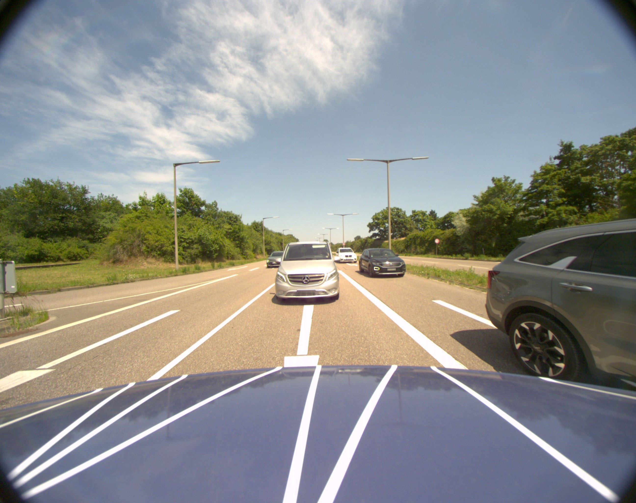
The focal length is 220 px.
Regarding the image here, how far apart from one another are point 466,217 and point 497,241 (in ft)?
20.6

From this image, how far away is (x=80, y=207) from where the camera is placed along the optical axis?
3844 centimetres

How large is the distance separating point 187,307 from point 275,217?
135 ft

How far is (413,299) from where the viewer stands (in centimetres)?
715

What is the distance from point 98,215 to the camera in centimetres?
4413

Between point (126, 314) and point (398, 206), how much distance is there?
66.5 m

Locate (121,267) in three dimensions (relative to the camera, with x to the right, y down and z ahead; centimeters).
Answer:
(-1810, 125, 2041)

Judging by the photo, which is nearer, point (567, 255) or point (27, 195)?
point (567, 255)

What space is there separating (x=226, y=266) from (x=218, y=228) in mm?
10084

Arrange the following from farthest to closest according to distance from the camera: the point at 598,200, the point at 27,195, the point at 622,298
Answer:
the point at 27,195 → the point at 598,200 → the point at 622,298

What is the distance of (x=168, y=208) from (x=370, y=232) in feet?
172

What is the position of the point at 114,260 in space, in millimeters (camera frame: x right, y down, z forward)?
(-19711, 631, 21476)

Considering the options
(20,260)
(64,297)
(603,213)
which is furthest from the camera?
(20,260)

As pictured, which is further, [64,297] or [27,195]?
[27,195]

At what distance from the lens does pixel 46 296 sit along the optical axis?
395 inches

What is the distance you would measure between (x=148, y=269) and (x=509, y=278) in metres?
25.4

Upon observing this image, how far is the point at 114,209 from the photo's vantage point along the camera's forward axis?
4587cm

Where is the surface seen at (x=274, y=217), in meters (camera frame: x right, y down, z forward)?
(-9.37, -7.67, 46.64)

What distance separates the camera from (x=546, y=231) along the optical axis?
2009 centimetres

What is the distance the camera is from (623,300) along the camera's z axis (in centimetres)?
182

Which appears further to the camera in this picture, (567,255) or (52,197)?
(52,197)

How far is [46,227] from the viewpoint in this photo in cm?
3496

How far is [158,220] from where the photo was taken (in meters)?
23.4
